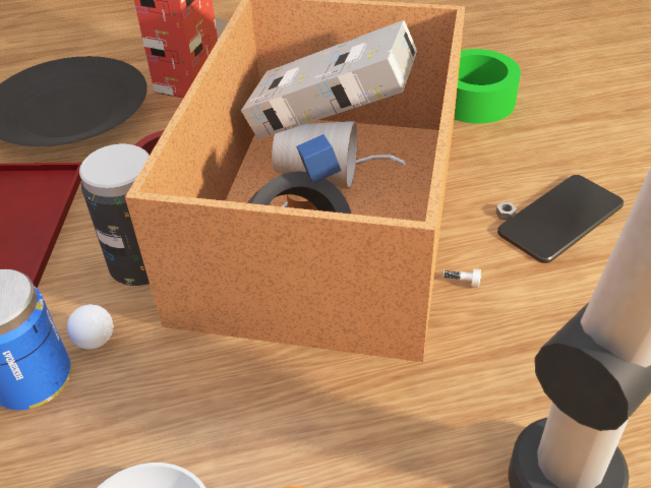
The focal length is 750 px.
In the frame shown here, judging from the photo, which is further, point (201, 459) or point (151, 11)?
point (151, 11)

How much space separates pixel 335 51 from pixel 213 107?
0.161 m

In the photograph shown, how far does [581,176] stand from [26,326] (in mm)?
625

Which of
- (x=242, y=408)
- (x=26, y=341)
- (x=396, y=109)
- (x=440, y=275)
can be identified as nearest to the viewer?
(x=26, y=341)

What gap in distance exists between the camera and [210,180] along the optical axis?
82.3 cm

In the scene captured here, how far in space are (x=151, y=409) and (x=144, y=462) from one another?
53 millimetres

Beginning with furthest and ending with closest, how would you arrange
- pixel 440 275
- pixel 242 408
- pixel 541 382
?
pixel 440 275
pixel 242 408
pixel 541 382

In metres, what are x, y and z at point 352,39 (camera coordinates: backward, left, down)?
(-0.907, -0.032, -0.246)

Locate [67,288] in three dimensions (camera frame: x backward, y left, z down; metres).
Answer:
(-0.796, 0.272, 0.047)

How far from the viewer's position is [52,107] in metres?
1.040

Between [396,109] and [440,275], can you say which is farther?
[396,109]

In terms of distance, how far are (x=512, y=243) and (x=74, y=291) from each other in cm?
46.9

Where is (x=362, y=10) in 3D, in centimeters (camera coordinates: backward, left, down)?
(-87.9, -4.3, -27.2)

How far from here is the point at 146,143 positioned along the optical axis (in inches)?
35.38

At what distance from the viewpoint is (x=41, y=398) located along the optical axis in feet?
2.224

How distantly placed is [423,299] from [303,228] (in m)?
0.123

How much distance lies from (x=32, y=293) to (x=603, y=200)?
610 mm

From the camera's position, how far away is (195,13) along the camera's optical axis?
0.987 meters

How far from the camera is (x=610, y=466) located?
0.589 m

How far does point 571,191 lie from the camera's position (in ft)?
2.848

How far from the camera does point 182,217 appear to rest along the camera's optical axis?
2.093ft

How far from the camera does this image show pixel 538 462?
1.942 ft

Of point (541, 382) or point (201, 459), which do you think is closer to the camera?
point (541, 382)
